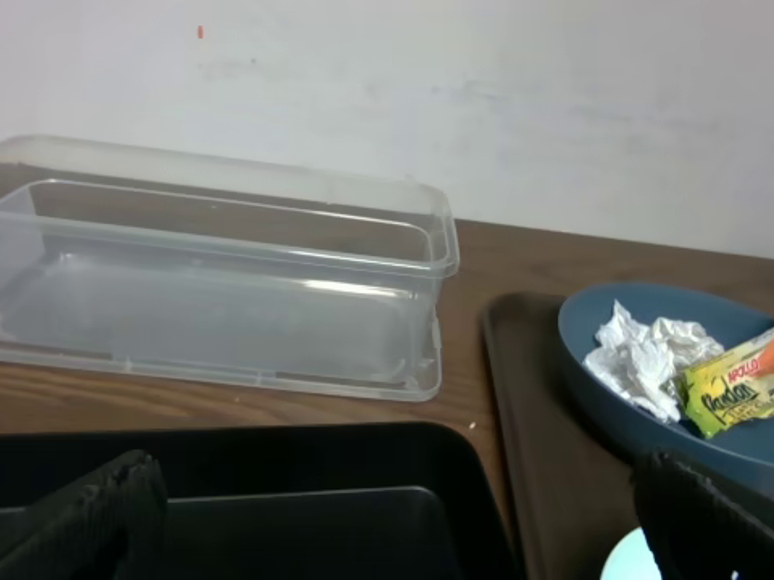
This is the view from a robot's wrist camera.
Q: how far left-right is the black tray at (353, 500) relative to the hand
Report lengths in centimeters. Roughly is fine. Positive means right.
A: -2
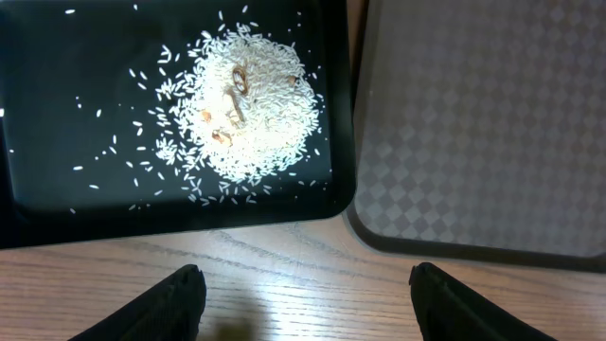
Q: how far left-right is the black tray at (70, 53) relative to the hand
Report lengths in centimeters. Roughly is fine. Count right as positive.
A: -18
